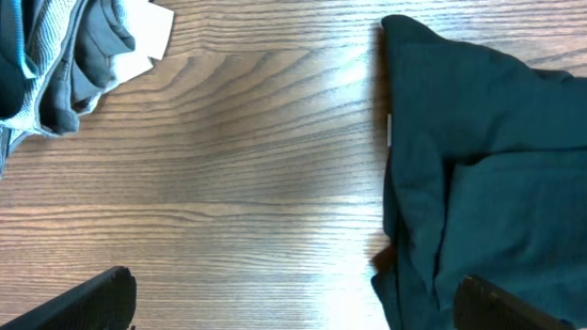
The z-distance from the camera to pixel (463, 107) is 253 millimeters.
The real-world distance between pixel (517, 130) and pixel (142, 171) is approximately 306 millimeters.
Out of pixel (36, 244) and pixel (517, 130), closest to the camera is pixel (517, 130).
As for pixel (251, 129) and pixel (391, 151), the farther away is pixel (251, 129).
